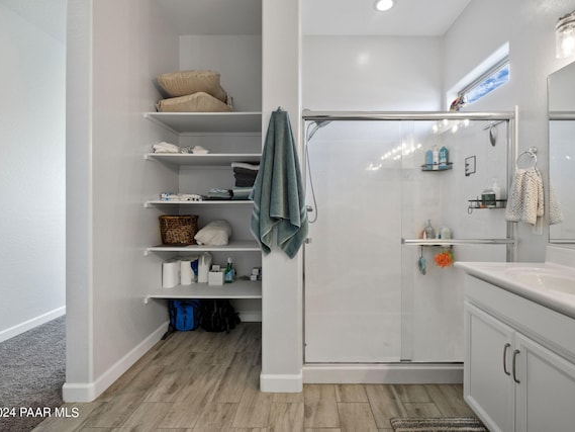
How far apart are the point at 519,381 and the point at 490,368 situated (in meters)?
0.19

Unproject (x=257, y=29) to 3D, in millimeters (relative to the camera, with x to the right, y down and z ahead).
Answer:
(-270, -1692, 2931)

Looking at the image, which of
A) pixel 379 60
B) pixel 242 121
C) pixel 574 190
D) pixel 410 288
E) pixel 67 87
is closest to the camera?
pixel 574 190

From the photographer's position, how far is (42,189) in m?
3.04

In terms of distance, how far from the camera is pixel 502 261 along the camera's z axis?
6.67 ft

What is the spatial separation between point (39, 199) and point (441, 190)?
3.40m

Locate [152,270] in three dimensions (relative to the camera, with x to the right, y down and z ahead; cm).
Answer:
(-106, 43, 257)

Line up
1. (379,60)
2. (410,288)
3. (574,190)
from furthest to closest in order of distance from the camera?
1. (379,60)
2. (410,288)
3. (574,190)

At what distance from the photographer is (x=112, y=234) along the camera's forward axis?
2.05 metres

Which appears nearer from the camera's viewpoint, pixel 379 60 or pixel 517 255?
pixel 517 255

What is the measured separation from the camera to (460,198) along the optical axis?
216 cm

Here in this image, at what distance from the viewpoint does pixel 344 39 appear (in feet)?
10.4

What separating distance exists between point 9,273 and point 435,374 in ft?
11.0

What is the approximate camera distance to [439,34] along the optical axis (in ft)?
10.1

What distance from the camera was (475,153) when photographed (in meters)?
2.13

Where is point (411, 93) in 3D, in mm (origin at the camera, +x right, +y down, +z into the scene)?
(1252, -1226, 3155)

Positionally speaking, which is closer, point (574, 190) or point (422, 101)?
point (574, 190)

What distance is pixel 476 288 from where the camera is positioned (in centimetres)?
149

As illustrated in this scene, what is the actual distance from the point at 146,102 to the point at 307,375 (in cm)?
225

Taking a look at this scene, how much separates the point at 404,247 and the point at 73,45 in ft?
7.53

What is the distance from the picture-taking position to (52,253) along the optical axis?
10.4 feet

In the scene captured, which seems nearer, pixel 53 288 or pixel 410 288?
pixel 410 288

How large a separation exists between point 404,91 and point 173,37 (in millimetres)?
2246
